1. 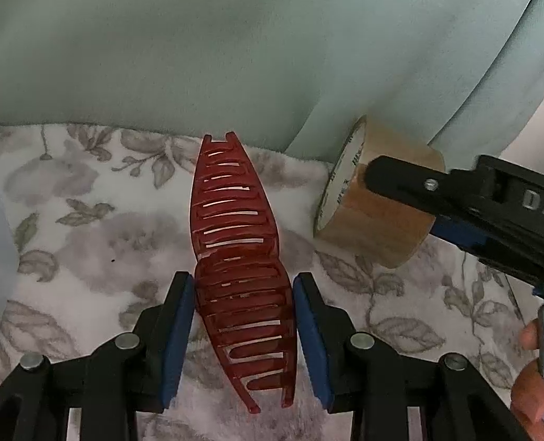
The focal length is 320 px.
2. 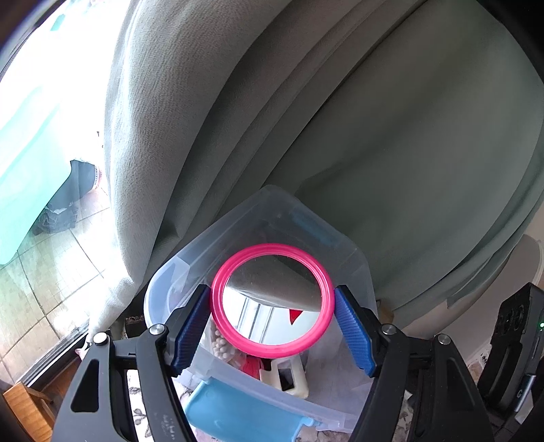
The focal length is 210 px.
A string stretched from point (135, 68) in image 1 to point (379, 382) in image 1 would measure twenty centimetres.
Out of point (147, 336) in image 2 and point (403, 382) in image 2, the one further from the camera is point (147, 336) in image 2.
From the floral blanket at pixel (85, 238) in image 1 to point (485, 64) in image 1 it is twenty-six centimetres.
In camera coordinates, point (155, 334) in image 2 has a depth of six centimetres.
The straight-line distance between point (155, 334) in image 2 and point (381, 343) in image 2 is nine centimetres.
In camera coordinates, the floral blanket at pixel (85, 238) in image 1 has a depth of seventeen centimetres.
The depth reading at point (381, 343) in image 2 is six centimetres.
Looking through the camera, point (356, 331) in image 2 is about eight centimetres away.
